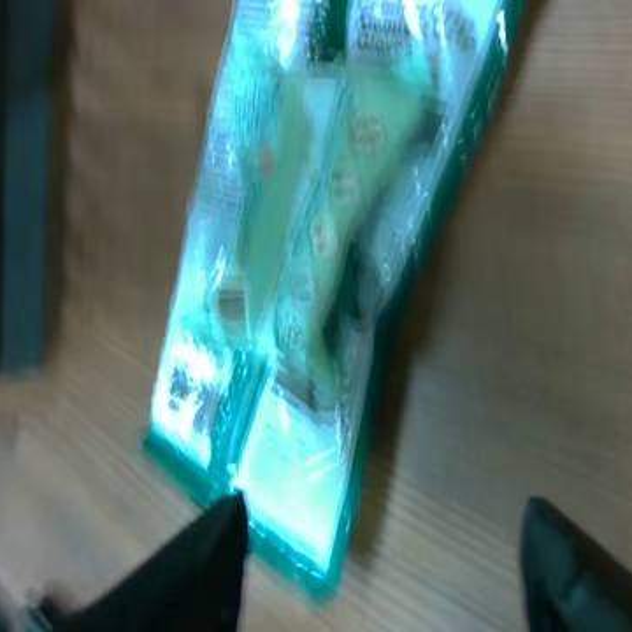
What is the forward (approach-axis) distance from the jaw tips to the green glove pack at pixel (357, 90)? Tell me briefly. Around 13.6 cm forward.
How far across, left or right, is the green glove pack at pixel (357, 90) from the jaws? Tell me briefly. Maybe 1.0 cm left.
Based on the wrist camera, what up or down move of the end effector aligns it with the green glove pack at pixel (357, 90)? Answer in a sentence. I'd say 6.0 cm up.
